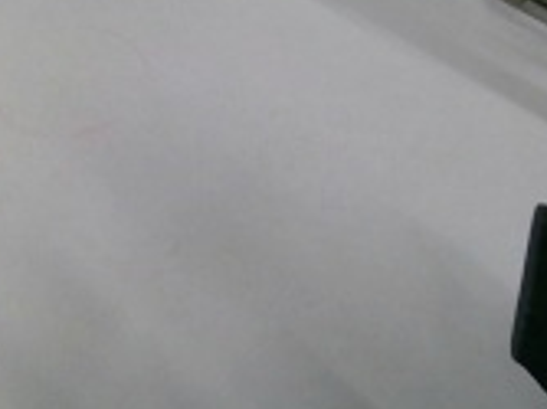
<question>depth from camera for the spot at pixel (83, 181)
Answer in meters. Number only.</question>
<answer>0.153</answer>
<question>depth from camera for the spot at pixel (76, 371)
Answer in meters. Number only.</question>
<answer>0.127</answer>
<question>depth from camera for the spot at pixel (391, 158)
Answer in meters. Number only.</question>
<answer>0.163</answer>
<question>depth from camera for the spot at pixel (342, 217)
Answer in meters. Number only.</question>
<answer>0.152</answer>
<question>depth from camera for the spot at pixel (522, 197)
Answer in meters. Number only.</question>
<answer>0.159</answer>
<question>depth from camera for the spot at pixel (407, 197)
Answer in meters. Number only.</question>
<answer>0.157</answer>
